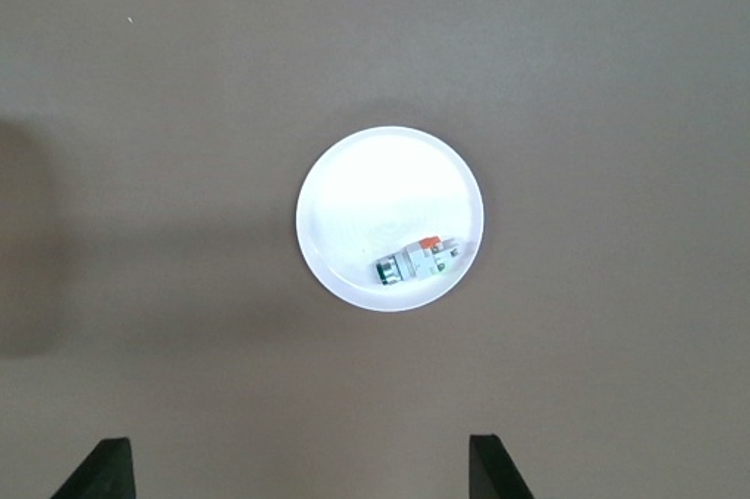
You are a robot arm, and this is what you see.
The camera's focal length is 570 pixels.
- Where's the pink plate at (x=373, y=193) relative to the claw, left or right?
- Right.
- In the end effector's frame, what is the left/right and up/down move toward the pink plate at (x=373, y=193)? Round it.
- Right: 0.05 m / up: 0.06 m.
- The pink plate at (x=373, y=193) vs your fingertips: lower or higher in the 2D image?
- Higher.
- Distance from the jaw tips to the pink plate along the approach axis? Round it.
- 0.41 m.
